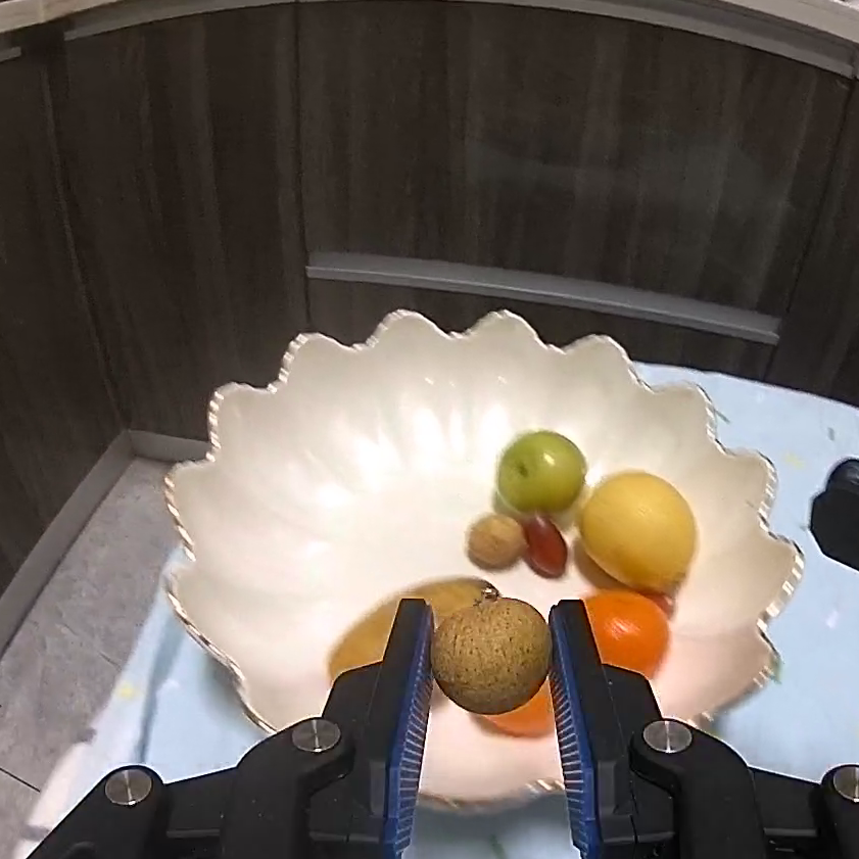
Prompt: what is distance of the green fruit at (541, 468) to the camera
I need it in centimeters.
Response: Its depth is about 31.3 cm.

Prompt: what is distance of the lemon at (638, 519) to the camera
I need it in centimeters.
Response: Its depth is about 28.6 cm.

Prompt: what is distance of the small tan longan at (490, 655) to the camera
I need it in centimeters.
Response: Its depth is about 10.6 cm.

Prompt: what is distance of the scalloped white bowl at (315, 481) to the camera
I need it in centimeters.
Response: Its depth is about 32.9 cm.

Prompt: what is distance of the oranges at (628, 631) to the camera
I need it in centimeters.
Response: Its depth is about 24.8 cm.

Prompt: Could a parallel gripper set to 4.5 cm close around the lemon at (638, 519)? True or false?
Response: False

